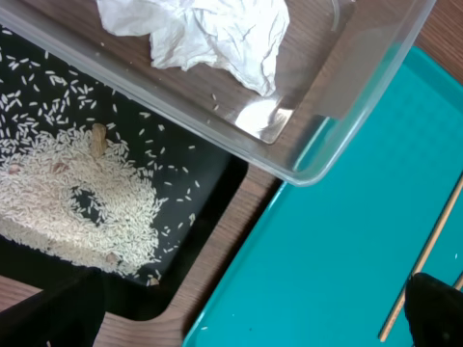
For alignment with the white napkin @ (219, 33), how should the TCP move across and up or down in its own frame? Reply in plain English.
Approximately 3.2 centimeters left and 6.4 centimeters up.

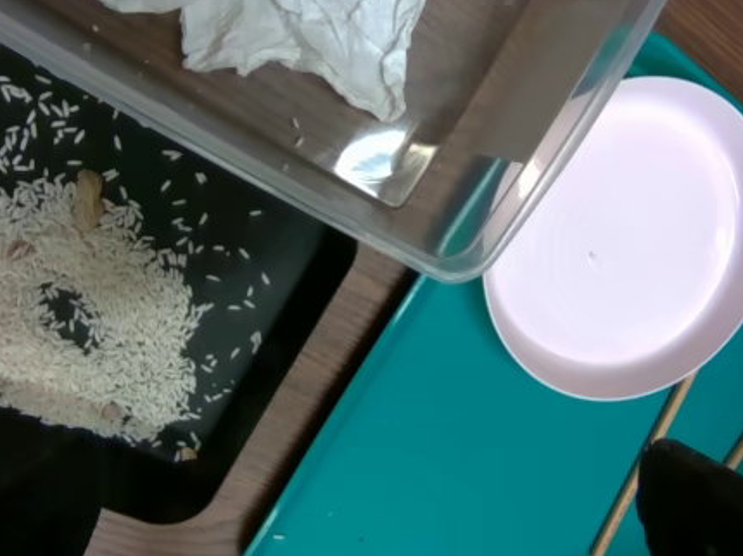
For alignment with the white napkin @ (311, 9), how should the TCP move across and up or down in its own frame? Reply in plain English.
Approximately 2.8 centimeters left and 6.4 centimeters up.

